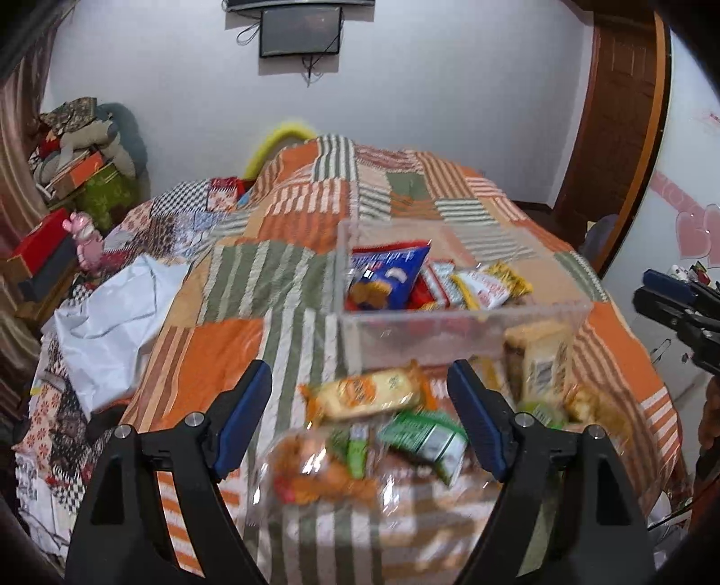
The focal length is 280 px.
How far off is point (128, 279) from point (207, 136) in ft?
3.588

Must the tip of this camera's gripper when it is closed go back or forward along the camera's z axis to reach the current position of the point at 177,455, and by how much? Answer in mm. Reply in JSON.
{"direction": "back", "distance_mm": 79}

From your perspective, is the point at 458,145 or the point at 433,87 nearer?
the point at 433,87

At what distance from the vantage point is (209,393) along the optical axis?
221mm

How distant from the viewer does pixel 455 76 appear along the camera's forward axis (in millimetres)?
1180

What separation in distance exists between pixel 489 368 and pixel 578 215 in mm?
2224

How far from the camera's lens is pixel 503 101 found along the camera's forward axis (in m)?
1.306

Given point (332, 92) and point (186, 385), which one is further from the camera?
point (332, 92)

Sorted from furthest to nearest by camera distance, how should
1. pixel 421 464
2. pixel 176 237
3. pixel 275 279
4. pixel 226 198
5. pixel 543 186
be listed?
1. pixel 543 186
2. pixel 226 198
3. pixel 176 237
4. pixel 275 279
5. pixel 421 464

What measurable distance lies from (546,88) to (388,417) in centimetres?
224.1

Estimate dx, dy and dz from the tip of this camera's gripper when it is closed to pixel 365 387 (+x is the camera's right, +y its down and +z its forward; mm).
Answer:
(4, 39, 73)

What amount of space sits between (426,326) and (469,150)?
70.10 inches

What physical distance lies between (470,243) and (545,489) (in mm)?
434

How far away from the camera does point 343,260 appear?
249 mm

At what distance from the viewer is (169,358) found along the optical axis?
263mm

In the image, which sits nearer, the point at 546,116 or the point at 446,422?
the point at 446,422

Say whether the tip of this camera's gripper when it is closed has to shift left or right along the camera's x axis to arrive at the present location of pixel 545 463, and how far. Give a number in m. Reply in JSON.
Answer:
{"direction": "right", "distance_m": 0.047}

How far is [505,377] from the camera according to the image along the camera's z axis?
202 millimetres

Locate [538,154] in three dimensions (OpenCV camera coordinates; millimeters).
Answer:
(1369, -1048, 1615)

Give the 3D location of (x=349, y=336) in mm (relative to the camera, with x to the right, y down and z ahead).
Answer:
(-9, 35, 211)

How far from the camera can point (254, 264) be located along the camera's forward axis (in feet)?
1.096

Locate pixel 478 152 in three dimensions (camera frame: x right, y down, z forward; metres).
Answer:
(0.786, -0.929, 1.572)

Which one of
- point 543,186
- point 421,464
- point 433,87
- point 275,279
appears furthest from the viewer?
point 543,186

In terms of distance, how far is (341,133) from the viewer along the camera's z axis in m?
1.358

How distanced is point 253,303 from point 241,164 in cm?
138.2

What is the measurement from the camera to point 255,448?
177mm

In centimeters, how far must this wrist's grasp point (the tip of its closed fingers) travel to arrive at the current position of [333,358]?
13.2
